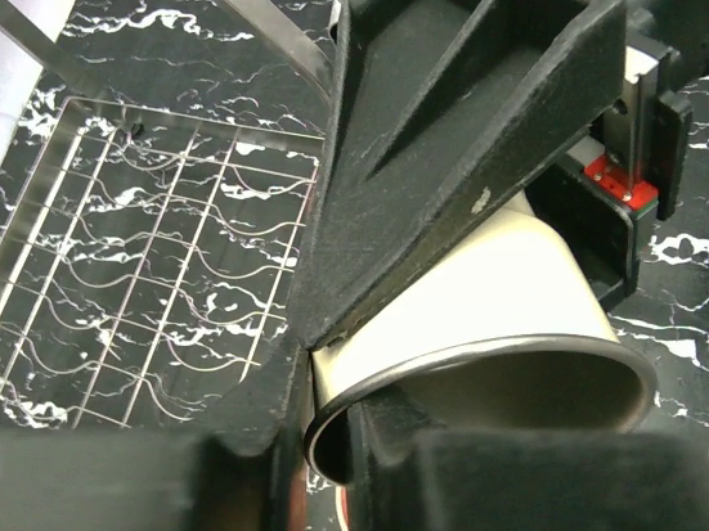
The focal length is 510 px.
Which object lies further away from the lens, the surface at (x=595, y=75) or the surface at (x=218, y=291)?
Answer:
the surface at (x=218, y=291)
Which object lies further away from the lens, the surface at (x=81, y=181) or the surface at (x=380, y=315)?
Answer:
the surface at (x=81, y=181)
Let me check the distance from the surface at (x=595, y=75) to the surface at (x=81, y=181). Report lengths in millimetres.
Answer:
536 mm
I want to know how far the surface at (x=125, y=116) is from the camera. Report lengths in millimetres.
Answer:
527 mm
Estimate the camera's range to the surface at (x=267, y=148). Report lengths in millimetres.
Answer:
485 mm
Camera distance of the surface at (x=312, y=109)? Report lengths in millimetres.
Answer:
488 mm
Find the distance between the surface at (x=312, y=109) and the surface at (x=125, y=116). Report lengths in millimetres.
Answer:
206 mm
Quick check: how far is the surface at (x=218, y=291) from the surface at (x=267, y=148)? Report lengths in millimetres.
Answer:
145 mm
